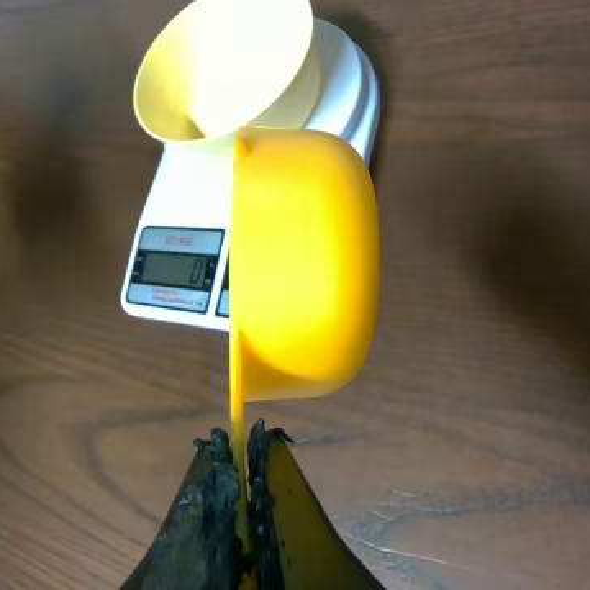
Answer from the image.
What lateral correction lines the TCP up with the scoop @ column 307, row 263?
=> 1.4 centimeters right.
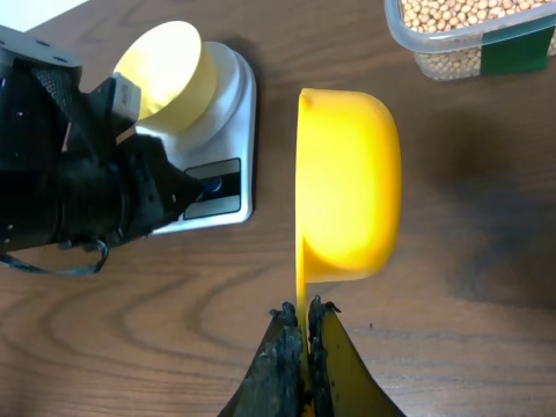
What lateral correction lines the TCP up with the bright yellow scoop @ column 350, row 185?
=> 1.5 centimeters right.
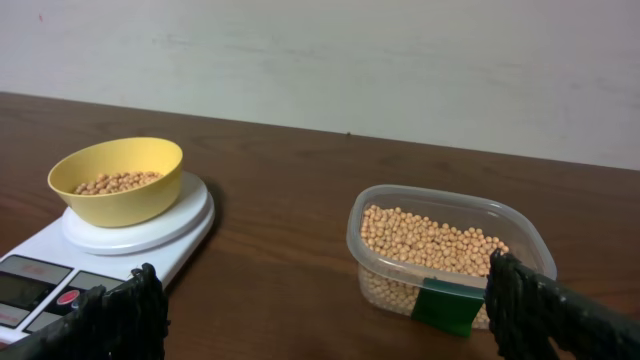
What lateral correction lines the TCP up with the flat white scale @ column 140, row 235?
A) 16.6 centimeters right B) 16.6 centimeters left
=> B)
